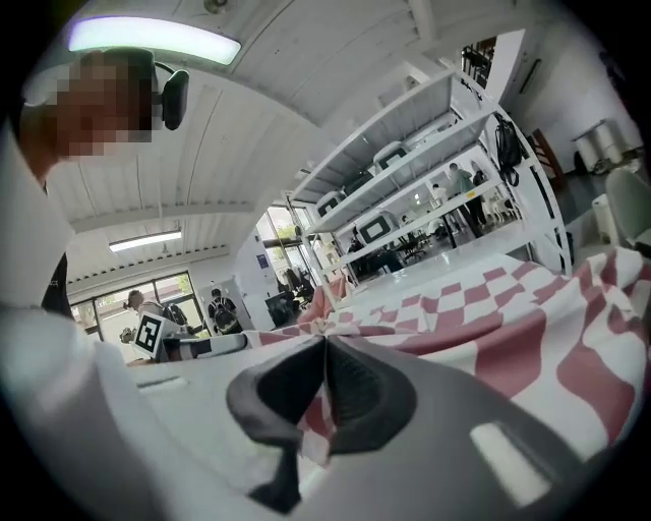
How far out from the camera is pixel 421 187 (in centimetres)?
613.4

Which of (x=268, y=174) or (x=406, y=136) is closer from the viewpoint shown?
(x=406, y=136)

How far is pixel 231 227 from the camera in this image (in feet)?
11.133

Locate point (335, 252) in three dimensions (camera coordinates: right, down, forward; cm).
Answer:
(8.9, -7.5, 149.0)

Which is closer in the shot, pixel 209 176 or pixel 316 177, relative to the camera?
pixel 316 177

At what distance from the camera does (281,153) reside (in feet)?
6.866

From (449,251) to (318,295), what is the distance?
186.7cm

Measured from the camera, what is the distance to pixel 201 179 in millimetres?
1747

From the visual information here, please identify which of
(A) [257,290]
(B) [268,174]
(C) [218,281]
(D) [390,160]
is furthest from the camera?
(A) [257,290]

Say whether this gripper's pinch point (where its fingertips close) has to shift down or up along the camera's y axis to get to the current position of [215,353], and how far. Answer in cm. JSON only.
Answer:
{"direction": "down", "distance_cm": 8.4}

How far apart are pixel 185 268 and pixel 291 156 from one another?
3734 millimetres

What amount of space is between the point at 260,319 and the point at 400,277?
12.029 feet

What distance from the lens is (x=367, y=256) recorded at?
2.539m

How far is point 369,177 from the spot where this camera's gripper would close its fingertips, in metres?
1.482

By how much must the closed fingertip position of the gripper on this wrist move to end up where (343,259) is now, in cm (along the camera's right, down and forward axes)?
(16.0, -5.8, 124.5)

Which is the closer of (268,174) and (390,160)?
(390,160)

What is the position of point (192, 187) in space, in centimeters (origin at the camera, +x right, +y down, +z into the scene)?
(-201.3, -110.2, 176.0)

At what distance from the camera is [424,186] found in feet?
19.792

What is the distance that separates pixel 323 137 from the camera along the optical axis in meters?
1.854

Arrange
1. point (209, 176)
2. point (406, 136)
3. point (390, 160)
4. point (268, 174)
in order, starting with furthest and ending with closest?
point (268, 174), point (209, 176), point (406, 136), point (390, 160)

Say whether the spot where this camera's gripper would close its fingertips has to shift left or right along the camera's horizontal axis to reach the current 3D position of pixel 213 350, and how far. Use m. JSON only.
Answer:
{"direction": "left", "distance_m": 0.160}

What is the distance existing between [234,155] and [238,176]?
44.4 centimetres

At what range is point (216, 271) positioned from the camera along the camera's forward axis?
3671mm

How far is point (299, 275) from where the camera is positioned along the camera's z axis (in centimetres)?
561.5

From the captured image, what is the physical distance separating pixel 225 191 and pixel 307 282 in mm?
4077

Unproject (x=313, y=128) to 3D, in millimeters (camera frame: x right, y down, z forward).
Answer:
(-165, -1775, 1691)

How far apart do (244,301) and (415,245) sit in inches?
189.18
